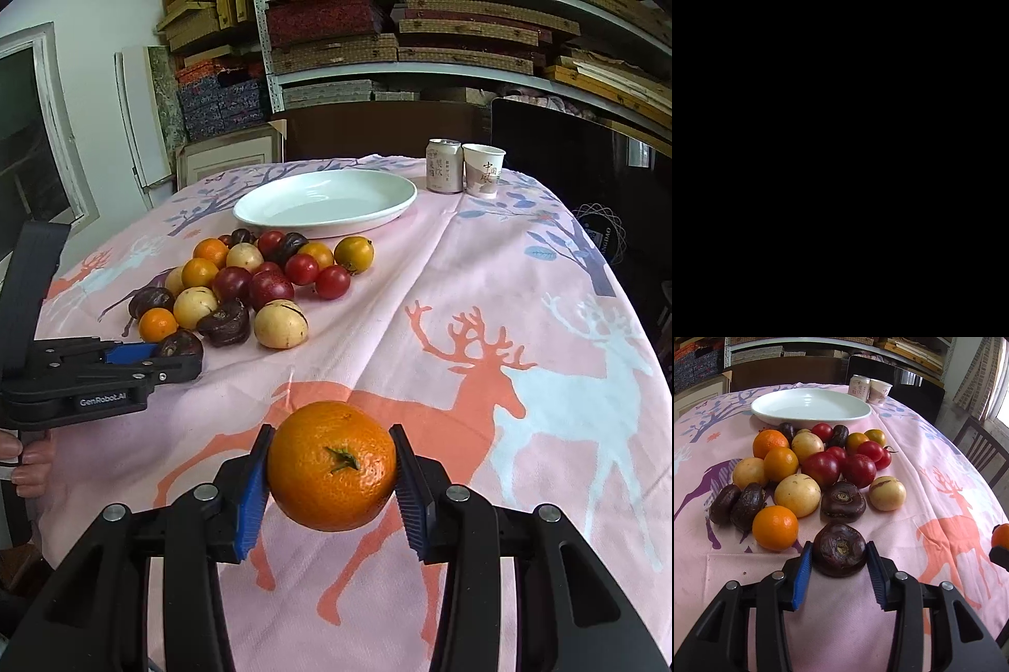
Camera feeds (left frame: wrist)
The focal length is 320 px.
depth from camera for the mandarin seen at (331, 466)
8.8cm
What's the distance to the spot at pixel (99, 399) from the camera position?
12.7cm
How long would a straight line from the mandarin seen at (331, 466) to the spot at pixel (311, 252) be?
23.1cm
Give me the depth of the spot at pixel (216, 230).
44.6cm
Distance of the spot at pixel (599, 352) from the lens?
19.0cm
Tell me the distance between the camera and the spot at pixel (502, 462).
15.0cm
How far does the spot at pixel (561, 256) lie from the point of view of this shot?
28.8cm
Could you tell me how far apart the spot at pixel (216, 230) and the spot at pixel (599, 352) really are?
49.8cm
